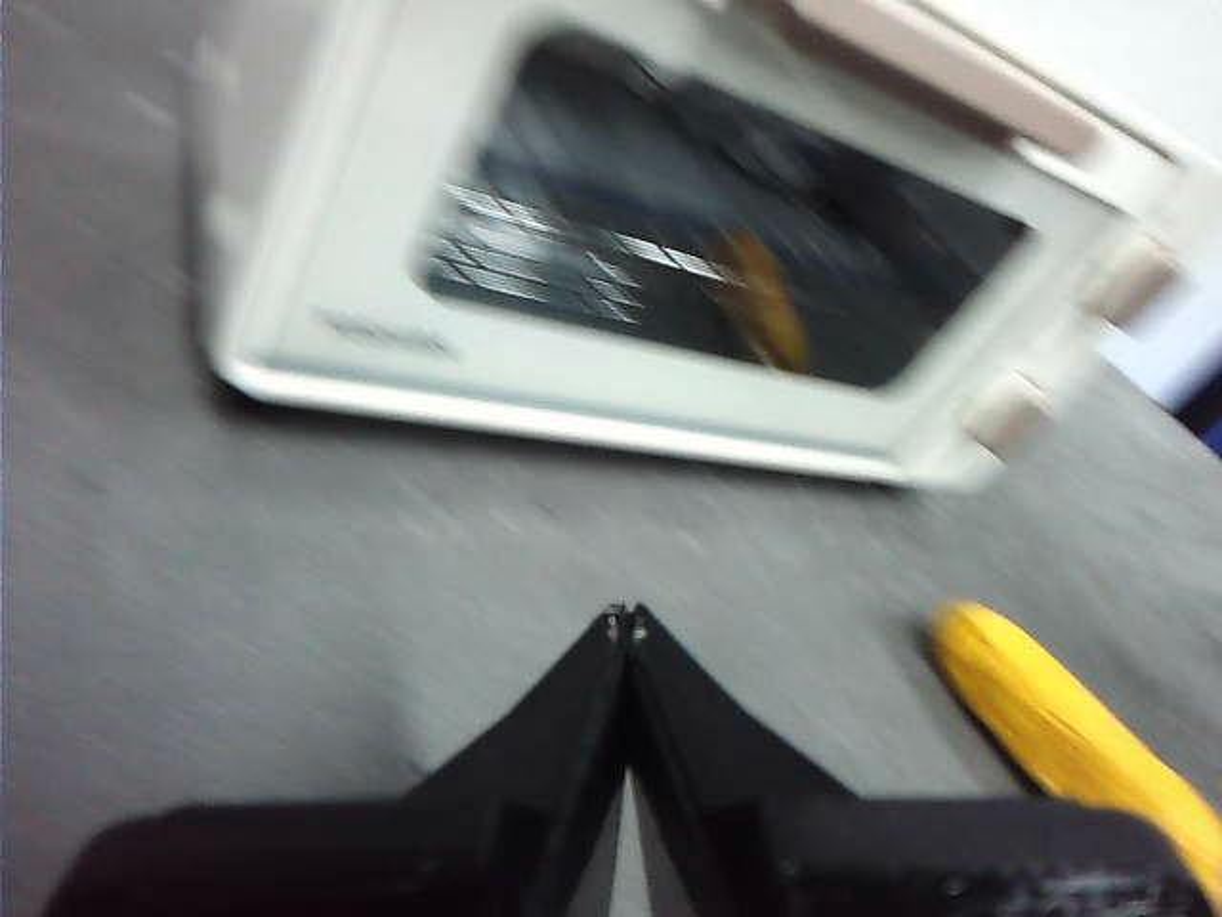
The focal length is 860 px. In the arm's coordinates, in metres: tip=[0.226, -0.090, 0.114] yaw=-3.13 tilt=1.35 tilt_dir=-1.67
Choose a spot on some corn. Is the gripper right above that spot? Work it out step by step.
Corn: pixel (1070, 726)
Spot straight below the gripper: below the picture
Offset right in the picture ≈ 0.220 m
Offset up in the picture ≈ 0.122 m
Picture right, in the arm's axes = (cos(yaw), sin(yaw)) = (cos(-3.13), sin(-3.13)) = (-1.000, -0.012)
Picture up, in the arm's axes = (-sin(yaw), cos(yaw)) = (0.012, -1.000)
Move = offset right * picture right + offset up * picture up = 0.220 * (-1.000, -0.012) + 0.122 * (0.012, -1.000) = (-0.219, -0.125) m
Goal = tip + move = (0.226, -0.090) + (-0.219, -0.125) = (0.007, -0.215) m
Distance to move = sqrt((-0.219)^2 + (-0.125)^2) = 0.252 m
Lined up (within 0.02 m)? 0.252 >= 0.02, so no
